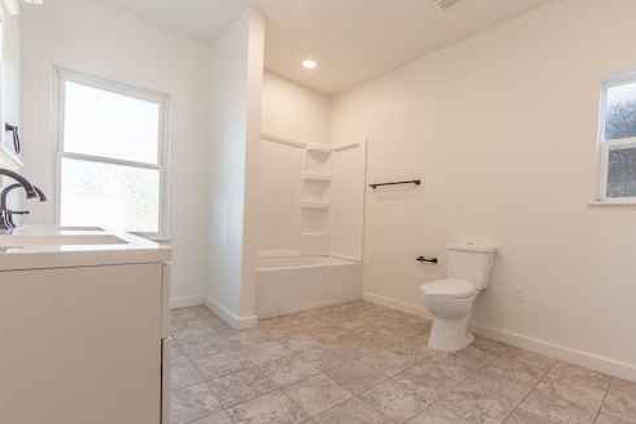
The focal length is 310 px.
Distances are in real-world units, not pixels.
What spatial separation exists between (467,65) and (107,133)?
3.16 meters

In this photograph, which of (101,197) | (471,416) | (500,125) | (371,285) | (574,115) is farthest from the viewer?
(371,285)

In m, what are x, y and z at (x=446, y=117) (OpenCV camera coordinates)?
(1.18, -0.84, 2.78)

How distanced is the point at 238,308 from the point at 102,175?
165cm

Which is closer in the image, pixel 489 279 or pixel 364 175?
pixel 489 279

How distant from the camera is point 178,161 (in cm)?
311

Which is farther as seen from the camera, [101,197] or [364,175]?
[364,175]

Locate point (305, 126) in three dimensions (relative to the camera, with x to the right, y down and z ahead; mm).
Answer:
(-123, -1009, 3843)

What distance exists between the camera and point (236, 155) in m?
2.73

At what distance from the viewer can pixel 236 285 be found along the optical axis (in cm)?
264

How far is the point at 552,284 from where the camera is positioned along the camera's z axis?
2047 millimetres

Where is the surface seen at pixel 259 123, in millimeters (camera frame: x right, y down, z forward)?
(-461, -714, 2638)

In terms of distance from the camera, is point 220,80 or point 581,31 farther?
point 220,80

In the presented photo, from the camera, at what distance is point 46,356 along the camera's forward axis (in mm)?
701

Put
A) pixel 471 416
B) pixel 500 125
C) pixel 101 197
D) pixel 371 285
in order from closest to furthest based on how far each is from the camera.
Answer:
pixel 471 416 < pixel 500 125 < pixel 101 197 < pixel 371 285

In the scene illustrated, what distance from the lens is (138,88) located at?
9.74 feet

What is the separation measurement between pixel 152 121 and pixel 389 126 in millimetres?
2303

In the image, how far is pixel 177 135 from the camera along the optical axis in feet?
10.2

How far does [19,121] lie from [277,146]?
80.1 inches

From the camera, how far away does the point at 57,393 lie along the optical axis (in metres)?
0.71

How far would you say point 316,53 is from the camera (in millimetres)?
3136

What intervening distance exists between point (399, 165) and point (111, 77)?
266 cm

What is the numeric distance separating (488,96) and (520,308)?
1711mm
